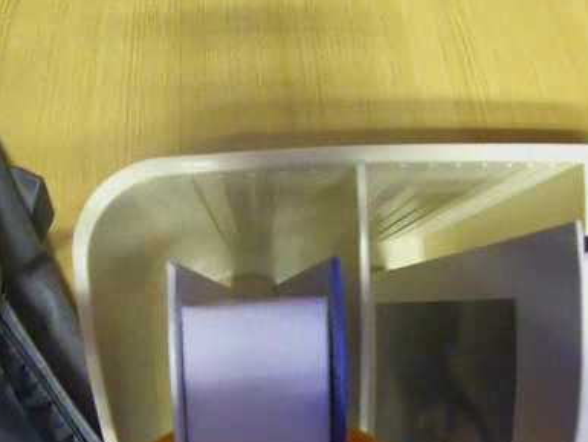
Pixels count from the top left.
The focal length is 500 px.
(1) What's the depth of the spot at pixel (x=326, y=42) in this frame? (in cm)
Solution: approx. 35.3 cm
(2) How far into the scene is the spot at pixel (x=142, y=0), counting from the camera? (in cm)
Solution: approx. 35.6 cm
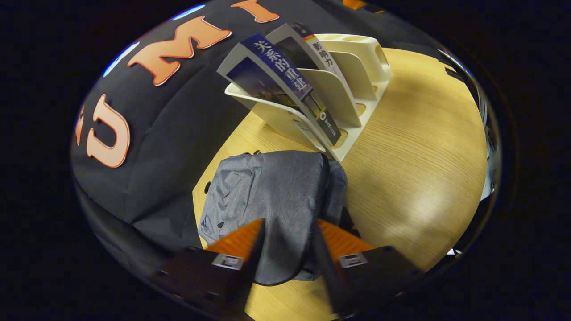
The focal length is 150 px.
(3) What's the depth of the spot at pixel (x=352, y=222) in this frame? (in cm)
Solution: approx. 16.6 cm
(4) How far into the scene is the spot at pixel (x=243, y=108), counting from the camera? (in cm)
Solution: approx. 56.9 cm
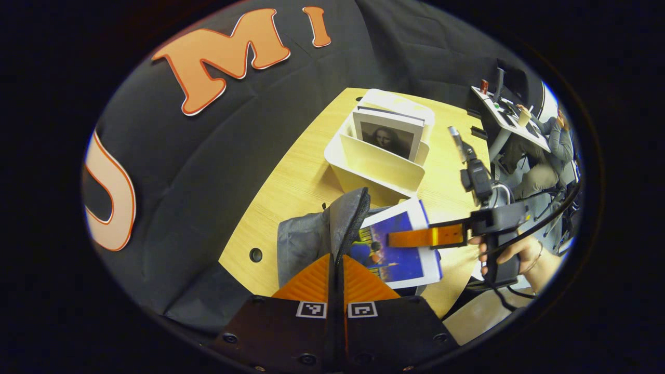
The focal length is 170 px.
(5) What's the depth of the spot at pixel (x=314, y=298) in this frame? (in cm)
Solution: approx. 7.6 cm
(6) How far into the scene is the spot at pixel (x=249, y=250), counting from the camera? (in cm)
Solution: approx. 48.8 cm
